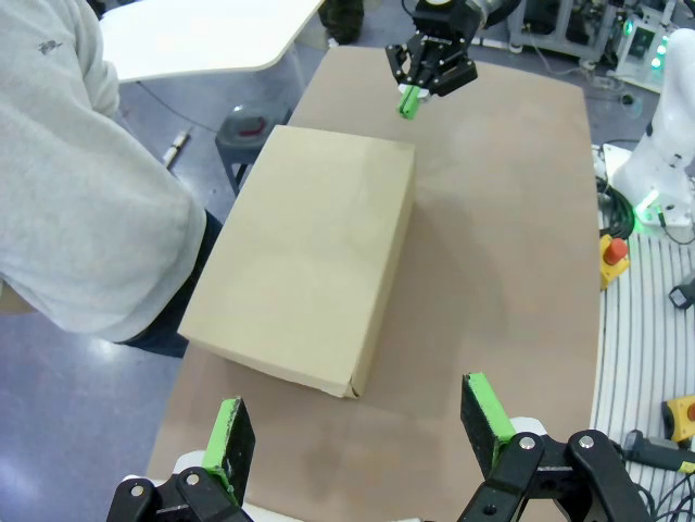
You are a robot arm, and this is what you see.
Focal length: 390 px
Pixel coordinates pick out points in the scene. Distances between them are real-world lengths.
Question: What is the Euclidean distance between point (x=164, y=24) and point (x=141, y=470)?
Answer: 1720 mm

Question: I want to know how far point (x=387, y=16) is from the camera.
Answer: 2268 mm

Question: Along the viewing direction, how far away is point (x=164, y=24)?
Answer: 1030 mm

Question: Of point (x=544, y=373) and point (x=141, y=470), which lies nearer to the camera?
Answer: point (x=544, y=373)

Question: Between point (x=544, y=373) and point (x=88, y=187), how far is it?
Answer: 678 mm

Question: Does point (x=336, y=79) lie farther from the camera than point (x=88, y=187)?
Answer: yes

Question: In this picture, how far from the camera is point (x=119, y=446)?
Answer: 1421 mm

